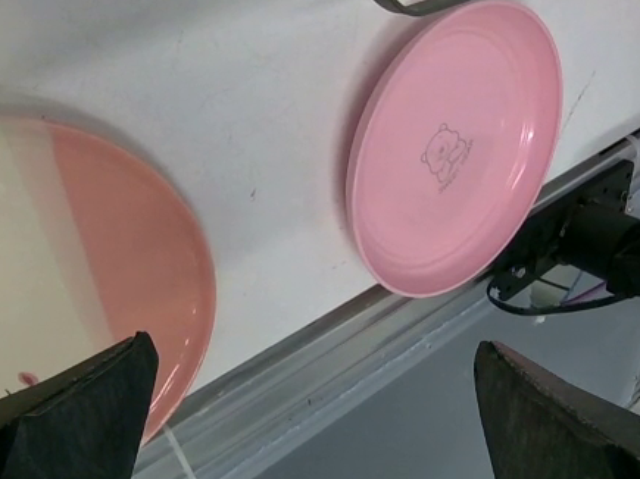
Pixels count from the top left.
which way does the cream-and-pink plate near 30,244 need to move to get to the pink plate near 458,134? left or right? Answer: right
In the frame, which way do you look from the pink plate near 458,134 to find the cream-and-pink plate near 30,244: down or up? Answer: down
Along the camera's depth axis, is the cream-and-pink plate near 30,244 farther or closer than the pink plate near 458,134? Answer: closer
